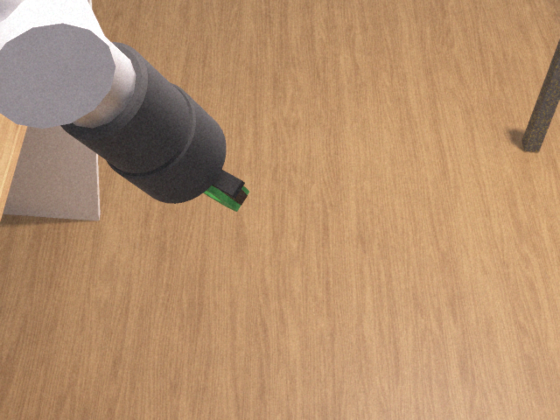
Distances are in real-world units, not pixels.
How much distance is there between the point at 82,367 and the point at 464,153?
3.386ft

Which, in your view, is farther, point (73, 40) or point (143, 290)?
point (143, 290)

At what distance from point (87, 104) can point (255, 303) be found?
1.341 meters

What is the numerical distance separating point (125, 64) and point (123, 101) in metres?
0.023

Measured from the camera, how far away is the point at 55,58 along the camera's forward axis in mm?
537

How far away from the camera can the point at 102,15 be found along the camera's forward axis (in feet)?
8.209

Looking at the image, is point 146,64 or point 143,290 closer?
point 146,64

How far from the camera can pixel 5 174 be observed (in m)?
1.112

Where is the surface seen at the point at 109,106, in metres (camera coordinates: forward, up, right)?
(0.608, 0.065, -0.107)

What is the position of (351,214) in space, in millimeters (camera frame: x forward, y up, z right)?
(2084, -10, 153)

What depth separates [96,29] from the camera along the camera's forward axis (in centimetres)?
54.6

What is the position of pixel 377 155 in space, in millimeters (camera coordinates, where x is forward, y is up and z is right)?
(2229, 126, 225)

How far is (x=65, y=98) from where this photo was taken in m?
0.559

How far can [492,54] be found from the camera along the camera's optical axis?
2.559m

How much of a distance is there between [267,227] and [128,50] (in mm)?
1409

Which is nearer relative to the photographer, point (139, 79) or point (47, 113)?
point (47, 113)

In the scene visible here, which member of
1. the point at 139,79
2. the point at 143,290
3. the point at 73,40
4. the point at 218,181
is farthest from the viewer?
the point at 143,290

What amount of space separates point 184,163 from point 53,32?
177 mm

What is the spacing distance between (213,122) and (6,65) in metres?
0.214

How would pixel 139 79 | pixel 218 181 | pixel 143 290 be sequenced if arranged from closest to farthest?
pixel 139 79 < pixel 218 181 < pixel 143 290

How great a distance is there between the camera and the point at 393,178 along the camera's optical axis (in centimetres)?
217.8

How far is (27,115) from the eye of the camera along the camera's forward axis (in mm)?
557

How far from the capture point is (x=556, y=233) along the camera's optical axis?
2110 mm
